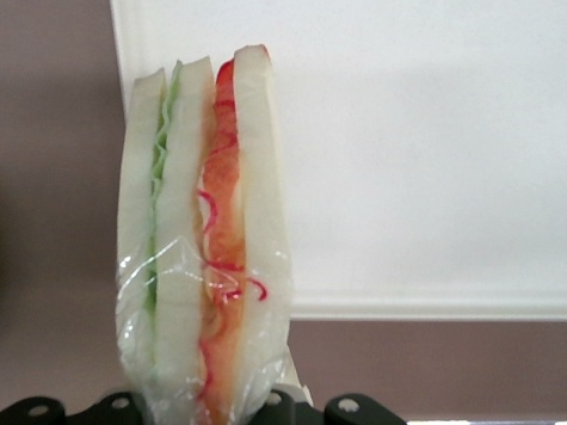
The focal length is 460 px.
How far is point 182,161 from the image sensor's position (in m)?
0.136

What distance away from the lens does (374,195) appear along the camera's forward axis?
32.9 centimetres

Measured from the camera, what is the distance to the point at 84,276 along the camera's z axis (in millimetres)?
360

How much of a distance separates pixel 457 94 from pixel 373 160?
0.222 ft

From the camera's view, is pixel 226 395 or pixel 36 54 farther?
pixel 36 54

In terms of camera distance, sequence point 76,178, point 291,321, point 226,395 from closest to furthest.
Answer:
point 226,395, point 76,178, point 291,321

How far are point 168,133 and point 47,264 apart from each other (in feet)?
0.879

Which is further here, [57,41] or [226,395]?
[57,41]

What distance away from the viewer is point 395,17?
283 mm

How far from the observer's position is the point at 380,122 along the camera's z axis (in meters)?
0.308

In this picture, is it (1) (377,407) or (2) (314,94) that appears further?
(2) (314,94)

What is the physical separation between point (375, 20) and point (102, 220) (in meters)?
0.235

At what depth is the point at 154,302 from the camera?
115mm

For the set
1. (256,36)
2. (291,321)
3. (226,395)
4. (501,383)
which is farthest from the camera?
(501,383)

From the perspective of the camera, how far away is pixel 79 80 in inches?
11.85

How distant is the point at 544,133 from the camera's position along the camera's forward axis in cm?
31.1

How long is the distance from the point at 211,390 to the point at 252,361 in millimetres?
12

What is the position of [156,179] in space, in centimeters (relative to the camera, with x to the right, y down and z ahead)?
(-3.6, -0.9, 13.1)

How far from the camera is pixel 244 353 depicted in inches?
4.35

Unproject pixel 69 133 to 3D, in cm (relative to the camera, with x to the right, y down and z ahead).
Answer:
(-14.8, -5.5, 31.5)

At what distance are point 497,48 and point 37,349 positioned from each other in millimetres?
419

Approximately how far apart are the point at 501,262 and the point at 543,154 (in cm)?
8.4

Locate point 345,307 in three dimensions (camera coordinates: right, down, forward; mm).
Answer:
(49, 75, 365)
